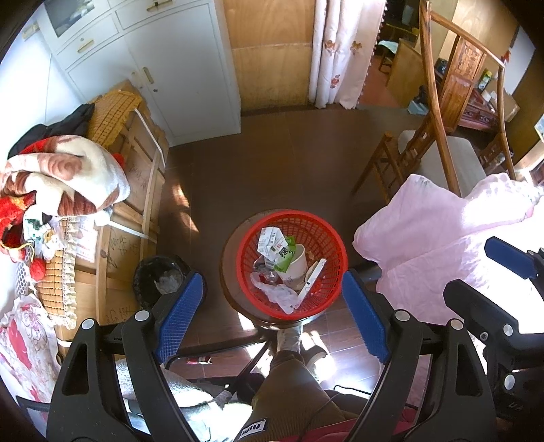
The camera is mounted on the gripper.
What's the depth to the green wrapper @ 284,253? In centimeters, please. Answer in a sentence.
Judging by eye, the green wrapper @ 284,253 is 39.5 cm from the camera.

Which of the white paper cup @ 295,268 and pixel 285,339 is at the front, depth-wise? Answer in a sentence.
Of the white paper cup @ 295,268 and pixel 285,339, nearest the camera position is the white paper cup @ 295,268.

I'm trying to figure out how much farther back the round dark wooden stool @ 229,271 is than the white carton @ 270,239. Any idea? In centimeters, please. Answer in a sentence.
The extra depth of the round dark wooden stool @ 229,271 over the white carton @ 270,239 is 15.8 cm.

Where along the depth axis is the flat white packet @ 314,276, counting from the camera? In centimeters, please. Answer in a sentence.
The camera depth at the flat white packet @ 314,276 is 38.7 cm.

In terms of distance to the camera, which is greater: pixel 218,124 or the pink sheet @ 441,244? Answer in a sentence.
Seen from the camera, of pixel 218,124 and the pink sheet @ 441,244 the further one is pixel 218,124.

Let me know the depth of the wooden chair @ 438,136. In centimeters, please. Answer in a sentence.
In camera coordinates, the wooden chair @ 438,136 has a depth of 38.3 cm.

Relative to the camera, is the black bin @ 156,278 nearer than pixel 346,60? Answer yes or no.
yes

